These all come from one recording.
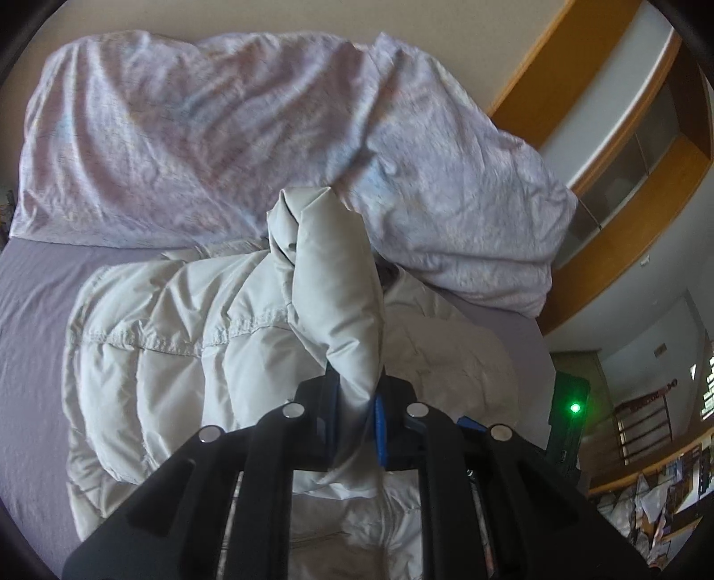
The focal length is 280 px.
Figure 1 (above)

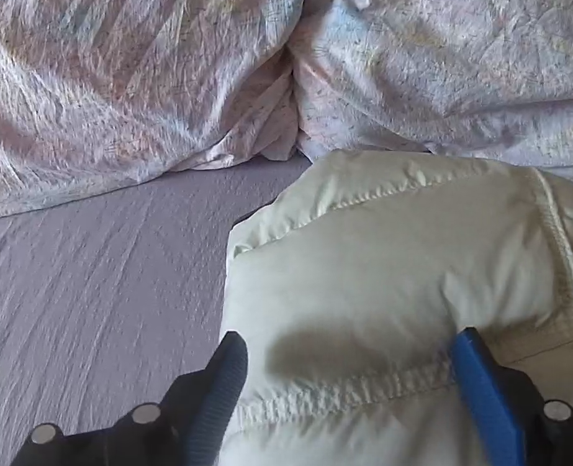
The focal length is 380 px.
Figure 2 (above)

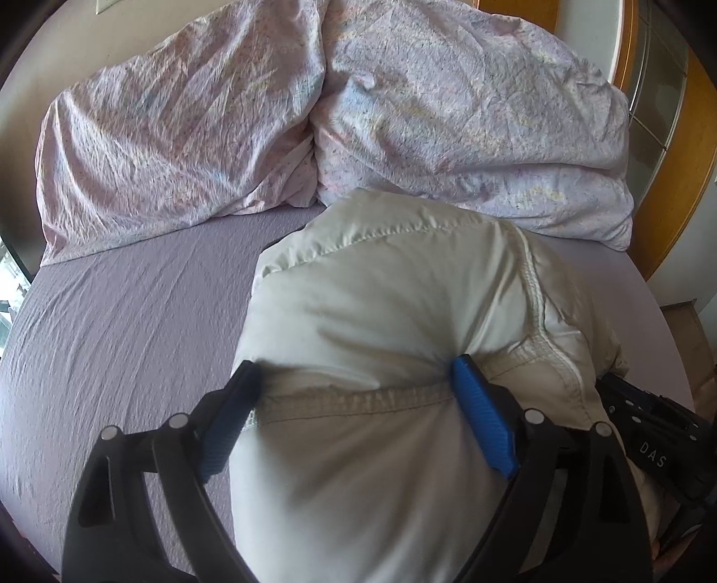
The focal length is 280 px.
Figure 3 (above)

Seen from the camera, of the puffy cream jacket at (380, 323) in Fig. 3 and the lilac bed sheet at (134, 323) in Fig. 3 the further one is the lilac bed sheet.
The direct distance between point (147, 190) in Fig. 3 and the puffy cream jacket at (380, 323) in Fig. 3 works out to 36 cm.
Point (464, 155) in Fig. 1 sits 35 cm from the camera.
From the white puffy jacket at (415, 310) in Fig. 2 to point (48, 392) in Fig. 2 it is 29 cm.
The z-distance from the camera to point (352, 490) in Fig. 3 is 8 cm.
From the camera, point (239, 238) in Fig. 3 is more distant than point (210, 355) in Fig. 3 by 9 cm.
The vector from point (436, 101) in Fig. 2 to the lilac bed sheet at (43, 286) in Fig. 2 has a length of 42 cm.
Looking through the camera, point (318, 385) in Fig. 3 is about 11 cm away.
